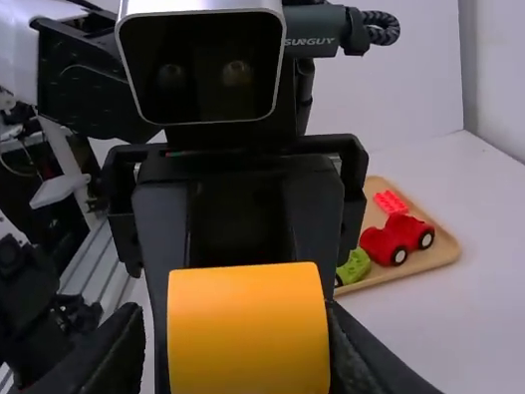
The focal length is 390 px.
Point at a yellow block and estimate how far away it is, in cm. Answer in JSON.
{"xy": [248, 338], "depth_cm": 7.8}
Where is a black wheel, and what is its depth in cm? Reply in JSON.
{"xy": [398, 257], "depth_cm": 50.3}
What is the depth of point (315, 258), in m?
0.114
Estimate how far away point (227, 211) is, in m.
0.141
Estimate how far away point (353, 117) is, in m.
0.806
